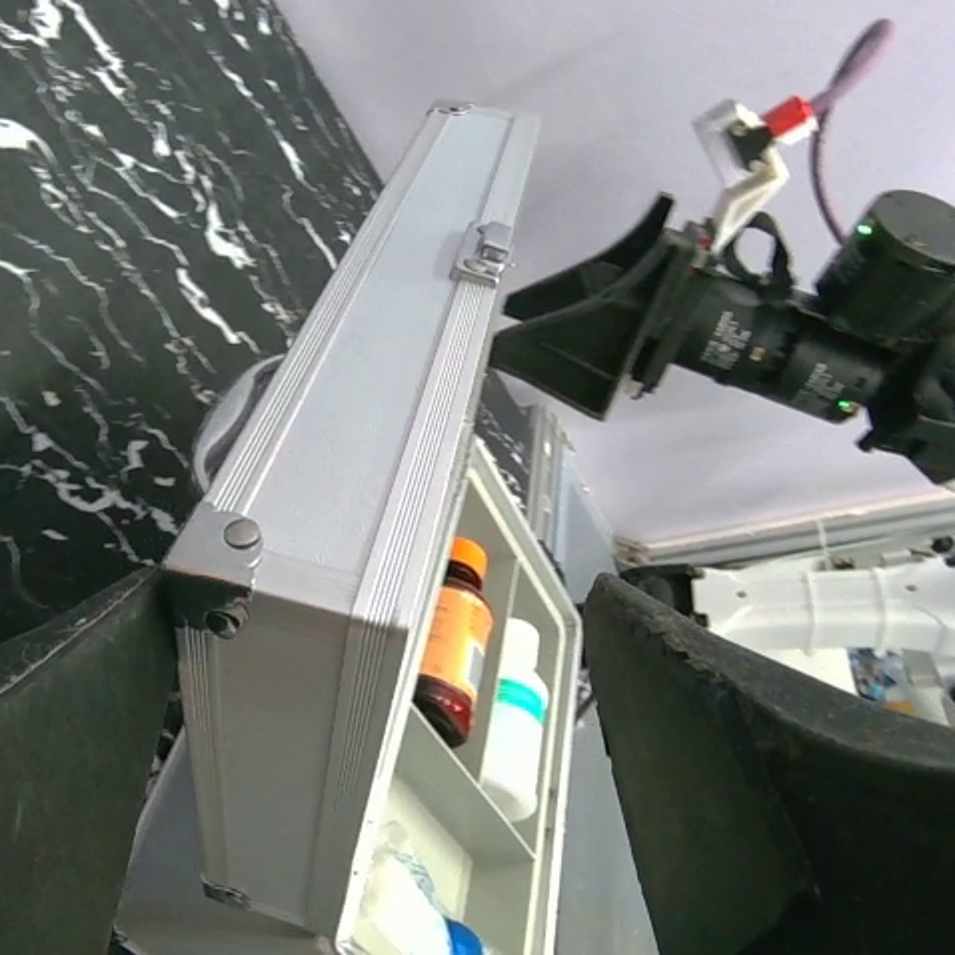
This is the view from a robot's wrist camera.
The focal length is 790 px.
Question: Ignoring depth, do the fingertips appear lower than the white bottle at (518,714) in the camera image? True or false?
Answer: False

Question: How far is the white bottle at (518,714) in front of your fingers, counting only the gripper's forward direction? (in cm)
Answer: 7.9 centimeters

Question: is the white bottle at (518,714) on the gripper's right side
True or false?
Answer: True

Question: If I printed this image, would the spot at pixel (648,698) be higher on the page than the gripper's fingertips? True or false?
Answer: False

